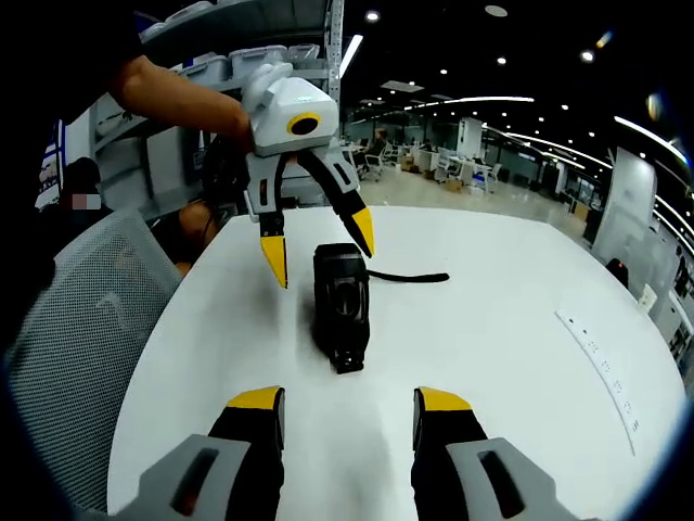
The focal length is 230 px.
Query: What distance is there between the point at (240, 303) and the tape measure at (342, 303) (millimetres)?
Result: They're about 157 millimetres apart.
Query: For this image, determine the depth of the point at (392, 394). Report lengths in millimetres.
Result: 175 millimetres from the camera.
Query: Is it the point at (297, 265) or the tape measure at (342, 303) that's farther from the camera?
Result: The point at (297, 265) is farther.
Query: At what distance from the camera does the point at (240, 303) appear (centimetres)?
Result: I'd say 26.4 centimetres.
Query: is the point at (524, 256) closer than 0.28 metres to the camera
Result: no
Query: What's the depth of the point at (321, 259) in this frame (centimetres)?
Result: Maybe 18.9 centimetres.
